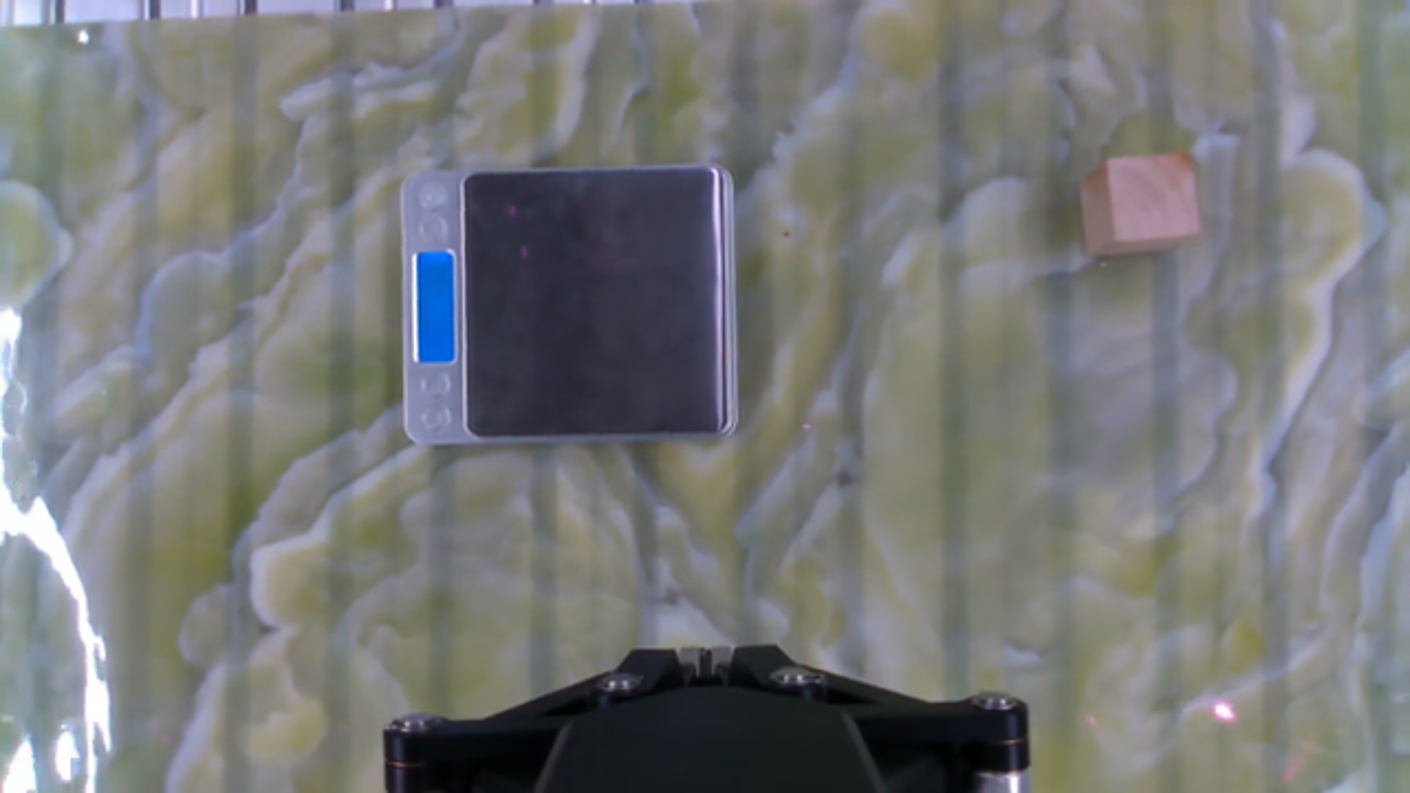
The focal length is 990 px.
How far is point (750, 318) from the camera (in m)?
0.391
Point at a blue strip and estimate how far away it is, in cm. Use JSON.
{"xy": [432, 263], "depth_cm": 38.4}
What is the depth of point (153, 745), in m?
0.396
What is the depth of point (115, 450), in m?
0.399
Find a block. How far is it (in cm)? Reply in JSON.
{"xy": [1137, 190], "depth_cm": 35.6}
